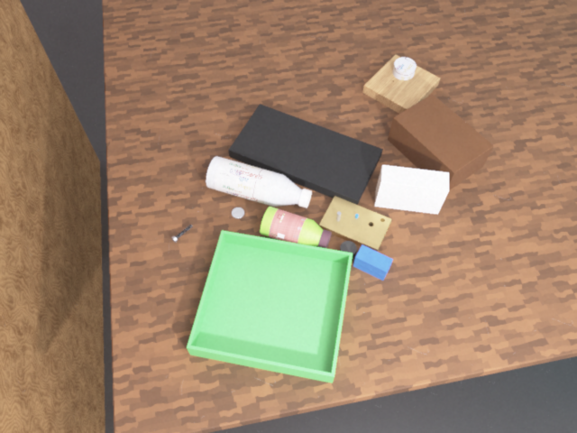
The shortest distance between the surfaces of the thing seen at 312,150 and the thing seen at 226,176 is 1.6 centimetres.
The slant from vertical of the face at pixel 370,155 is 90 degrees.
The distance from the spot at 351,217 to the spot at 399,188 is 9.5 centimetres.
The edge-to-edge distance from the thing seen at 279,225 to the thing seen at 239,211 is 4.5 centimetres.
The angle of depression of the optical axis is 59 degrees.
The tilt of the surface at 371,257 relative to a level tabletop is 0 degrees.
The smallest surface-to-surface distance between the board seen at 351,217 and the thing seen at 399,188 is 1.8 centimetres.
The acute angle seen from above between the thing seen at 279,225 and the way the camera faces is 70 degrees.
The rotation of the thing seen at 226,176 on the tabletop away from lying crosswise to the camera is 19 degrees.
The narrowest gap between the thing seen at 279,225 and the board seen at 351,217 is 0.9 centimetres.
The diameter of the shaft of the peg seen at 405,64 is 4.2 centimetres.
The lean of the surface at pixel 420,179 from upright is 90 degrees.
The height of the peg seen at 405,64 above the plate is 2.1 centimetres.
